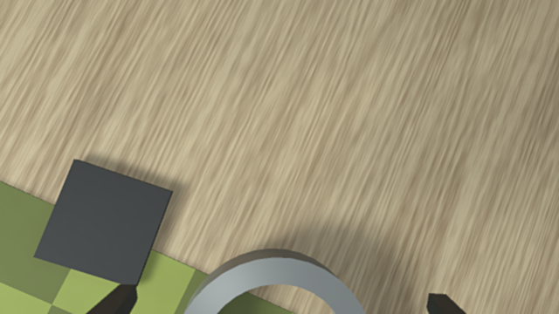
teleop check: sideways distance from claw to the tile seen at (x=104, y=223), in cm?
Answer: 9.5 cm left.
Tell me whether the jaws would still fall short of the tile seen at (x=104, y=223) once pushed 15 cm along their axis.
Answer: No.
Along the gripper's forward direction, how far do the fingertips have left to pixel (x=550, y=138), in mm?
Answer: ~120 mm.
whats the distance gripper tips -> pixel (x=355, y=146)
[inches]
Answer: ~4.4 in.
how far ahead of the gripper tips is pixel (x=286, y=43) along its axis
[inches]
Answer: ~4.7 in.
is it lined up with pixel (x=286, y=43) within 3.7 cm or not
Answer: No.
